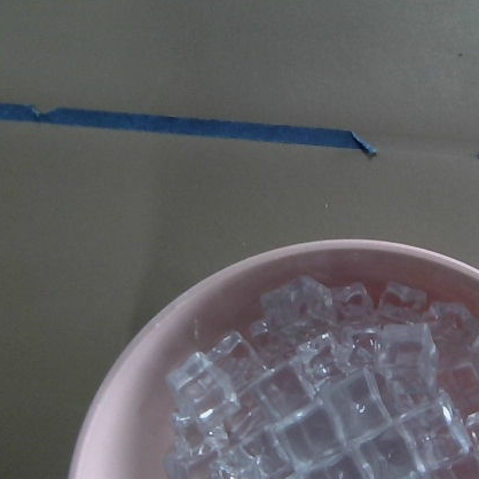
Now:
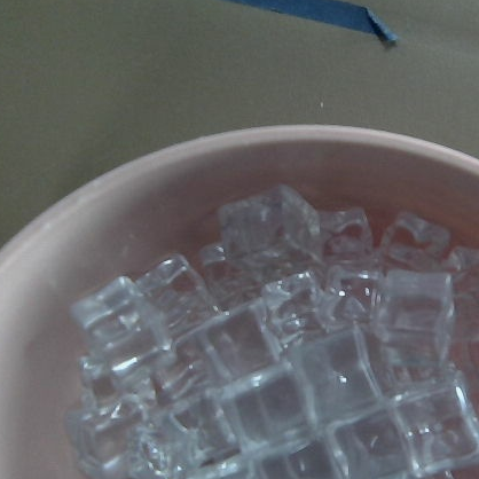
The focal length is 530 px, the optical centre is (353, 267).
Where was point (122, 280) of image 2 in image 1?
[197, 354]
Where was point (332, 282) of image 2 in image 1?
[346, 338]
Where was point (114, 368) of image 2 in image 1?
[200, 416]
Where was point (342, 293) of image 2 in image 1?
[353, 346]
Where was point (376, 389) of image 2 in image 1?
[385, 412]
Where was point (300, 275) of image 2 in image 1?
[323, 336]
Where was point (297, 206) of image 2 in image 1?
[314, 288]
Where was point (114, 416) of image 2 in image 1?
[200, 453]
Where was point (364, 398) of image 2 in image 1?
[377, 420]
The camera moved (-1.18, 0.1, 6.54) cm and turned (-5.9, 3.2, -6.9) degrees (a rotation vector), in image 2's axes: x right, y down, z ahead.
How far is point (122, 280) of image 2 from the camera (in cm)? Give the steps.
Match in image 1: (197, 354)
Lens distortion: small
With the camera's turn undone = (197, 354) rotated by (5.9, -3.2, 6.9) degrees = (160, 279)
Parallax in x = 160 − 122 = 38 px
Pixels from centre = 160 − 353 = -193 px
Depth = (focal length × move right − pixels from centre × move ahead) / parallax = (530 × (-1.18) − (-193) × 6.54) / 38 = (-625.4 − (-1262.22)) / 38 = 636.82 / 38 = 16.8 cm
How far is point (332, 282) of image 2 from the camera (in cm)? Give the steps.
Match in image 1: (346, 338)
Lens distortion: small
With the camera's turn undone = (346, 338) rotated by (5.9, -3.2, 6.9) degrees = (311, 280)
Parallax in x = 311 − 332 = -21 px
Pixels from centre = 311 − 353 = -42 px
Depth = (focal length × move right − pixels from centre × move ahead) / parallax = (530 × (-1.18) − (-42) × 6.54) / (-21) = (-625.4 − (-274.68)) / (-21) = -350.72 / (-21) = 16.7 cm
